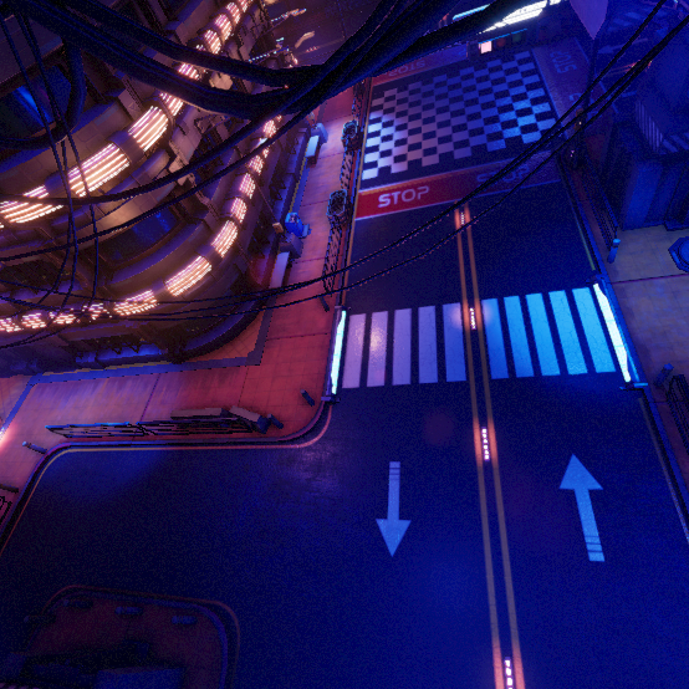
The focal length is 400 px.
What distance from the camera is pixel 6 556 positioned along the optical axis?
16554 mm

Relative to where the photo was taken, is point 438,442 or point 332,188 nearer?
point 438,442

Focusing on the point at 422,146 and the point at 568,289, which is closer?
the point at 568,289

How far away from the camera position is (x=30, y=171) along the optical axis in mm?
11946

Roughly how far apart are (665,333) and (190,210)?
17932mm

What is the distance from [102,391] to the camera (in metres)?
20.3

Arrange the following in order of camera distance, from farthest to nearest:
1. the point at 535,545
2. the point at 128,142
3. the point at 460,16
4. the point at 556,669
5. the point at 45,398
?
the point at 45,398 → the point at 460,16 → the point at 128,142 → the point at 535,545 → the point at 556,669

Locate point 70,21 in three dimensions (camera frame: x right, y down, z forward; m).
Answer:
(-2.10, -2.47, 3.06)

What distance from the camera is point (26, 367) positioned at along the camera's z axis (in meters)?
22.3

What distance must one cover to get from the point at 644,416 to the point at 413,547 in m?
8.24

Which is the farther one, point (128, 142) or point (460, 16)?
point (460, 16)

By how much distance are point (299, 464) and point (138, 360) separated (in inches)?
433

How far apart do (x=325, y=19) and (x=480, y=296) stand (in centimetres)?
4408

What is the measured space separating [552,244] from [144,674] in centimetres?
2048

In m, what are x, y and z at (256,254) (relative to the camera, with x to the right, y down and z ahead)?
(-4.64, -4.79, 21.17)

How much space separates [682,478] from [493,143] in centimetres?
1899

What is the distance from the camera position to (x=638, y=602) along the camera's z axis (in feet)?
32.6

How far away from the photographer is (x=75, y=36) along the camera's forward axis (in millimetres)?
3111

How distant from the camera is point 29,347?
2163 centimetres

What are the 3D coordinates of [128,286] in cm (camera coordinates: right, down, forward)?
(-846, -227, 1568)

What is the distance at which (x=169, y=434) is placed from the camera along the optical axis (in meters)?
17.3

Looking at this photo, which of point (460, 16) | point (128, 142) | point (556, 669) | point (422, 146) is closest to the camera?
point (556, 669)

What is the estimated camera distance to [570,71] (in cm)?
2424
